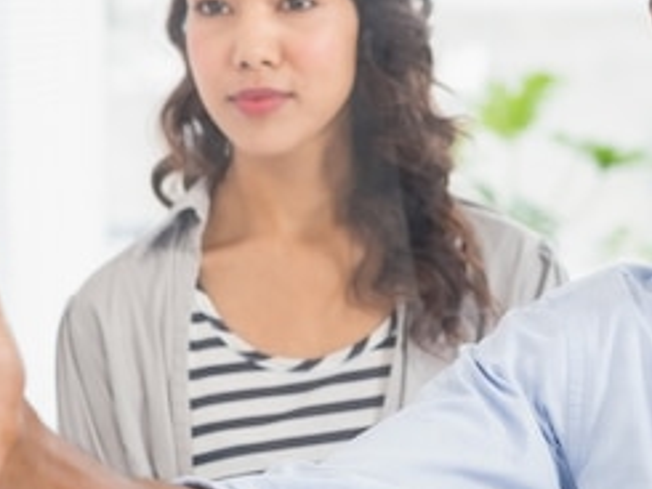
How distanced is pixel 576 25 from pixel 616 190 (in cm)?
34

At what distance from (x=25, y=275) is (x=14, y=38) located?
1.20ft

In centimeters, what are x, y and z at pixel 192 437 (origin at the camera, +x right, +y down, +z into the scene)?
(-9, 13, 145)

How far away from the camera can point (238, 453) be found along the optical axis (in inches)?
56.9

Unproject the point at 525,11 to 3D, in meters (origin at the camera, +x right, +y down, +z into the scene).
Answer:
(0.38, -0.44, 4.02)

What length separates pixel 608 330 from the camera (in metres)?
1.14

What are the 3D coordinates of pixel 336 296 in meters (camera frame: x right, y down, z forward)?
(0.01, 0.04, 1.53)

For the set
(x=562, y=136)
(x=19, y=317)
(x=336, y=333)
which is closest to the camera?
(x=336, y=333)

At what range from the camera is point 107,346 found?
4.82ft

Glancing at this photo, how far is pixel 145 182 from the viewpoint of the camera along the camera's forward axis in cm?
372

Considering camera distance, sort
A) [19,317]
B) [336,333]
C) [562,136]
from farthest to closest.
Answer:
[562,136] > [19,317] > [336,333]

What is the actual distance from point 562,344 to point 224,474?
1.26 feet

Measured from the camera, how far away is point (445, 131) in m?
1.68

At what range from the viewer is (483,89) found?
4.01m

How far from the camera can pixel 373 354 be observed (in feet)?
4.89

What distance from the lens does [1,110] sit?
3139 mm

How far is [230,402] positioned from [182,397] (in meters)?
0.03

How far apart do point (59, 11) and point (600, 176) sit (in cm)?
119

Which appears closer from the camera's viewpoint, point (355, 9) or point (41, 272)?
point (355, 9)

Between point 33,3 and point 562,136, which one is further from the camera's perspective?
point 562,136

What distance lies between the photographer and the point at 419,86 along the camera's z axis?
1.67 m

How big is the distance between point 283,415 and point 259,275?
5.2 inches

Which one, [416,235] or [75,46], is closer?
[416,235]
